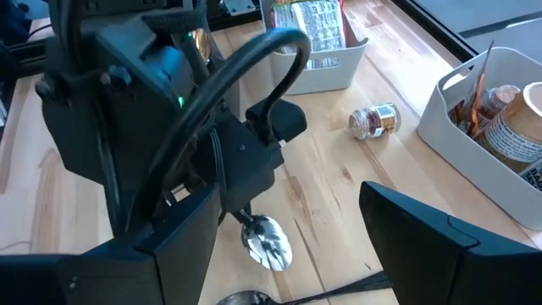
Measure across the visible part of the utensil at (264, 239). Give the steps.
Actual size ≈ 6.5 cm
Opposite edges: (247, 213), (284, 269)
Size in the image = √((284 − 247)² + (269 − 213)²) = 67 px
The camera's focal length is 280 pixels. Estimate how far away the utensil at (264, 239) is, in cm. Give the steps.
Depth = focal length × actual size ÷ size in the image = 280 × 6.5 ÷ 67 = 27.2 cm
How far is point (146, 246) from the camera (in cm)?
6.1
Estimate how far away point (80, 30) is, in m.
0.109
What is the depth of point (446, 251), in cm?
6.6
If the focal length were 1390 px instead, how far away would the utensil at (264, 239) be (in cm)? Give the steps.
Depth = focal length × actual size ÷ size in the image = 1390 × 6.5 ÷ 67 = 134.9 cm
